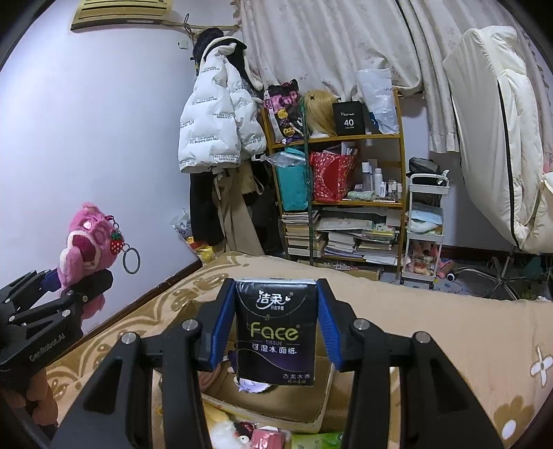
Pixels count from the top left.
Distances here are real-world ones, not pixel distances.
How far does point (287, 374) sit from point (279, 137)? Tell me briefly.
Somewhere around 43.4 in.
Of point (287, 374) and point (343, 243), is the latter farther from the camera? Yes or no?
Yes
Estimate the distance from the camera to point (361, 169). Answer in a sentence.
It's 40.8 in away.
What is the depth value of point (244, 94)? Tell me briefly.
Depth: 37.2 in.
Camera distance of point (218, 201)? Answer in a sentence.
I'd say 45.9 in.
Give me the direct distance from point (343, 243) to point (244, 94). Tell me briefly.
About 37.6 in apart.
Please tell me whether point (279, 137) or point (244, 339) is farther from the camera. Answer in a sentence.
Point (279, 137) is deeper.
